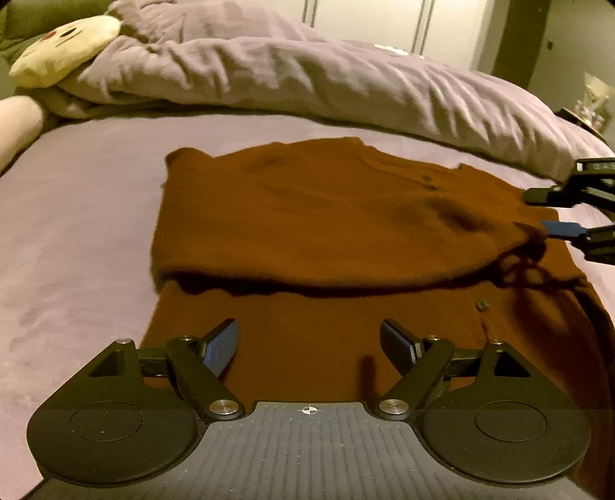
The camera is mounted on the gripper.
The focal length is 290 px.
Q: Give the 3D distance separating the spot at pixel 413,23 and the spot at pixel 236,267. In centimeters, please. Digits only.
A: 222.6
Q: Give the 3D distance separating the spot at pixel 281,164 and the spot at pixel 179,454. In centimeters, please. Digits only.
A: 31.2
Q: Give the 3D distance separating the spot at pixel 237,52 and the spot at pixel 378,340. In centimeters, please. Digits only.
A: 50.4
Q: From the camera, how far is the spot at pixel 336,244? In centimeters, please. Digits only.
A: 22.2
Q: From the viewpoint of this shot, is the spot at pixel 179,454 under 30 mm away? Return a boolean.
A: false
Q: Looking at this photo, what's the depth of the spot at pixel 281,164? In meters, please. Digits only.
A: 0.319
